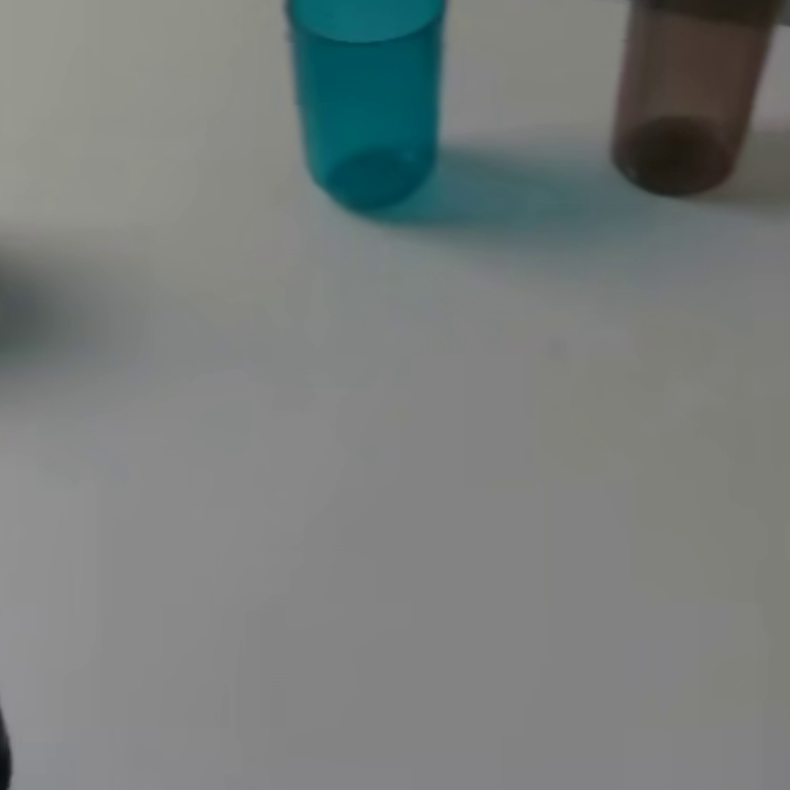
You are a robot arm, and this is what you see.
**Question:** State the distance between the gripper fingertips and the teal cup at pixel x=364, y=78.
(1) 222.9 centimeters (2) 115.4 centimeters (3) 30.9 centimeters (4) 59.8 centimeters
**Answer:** 3

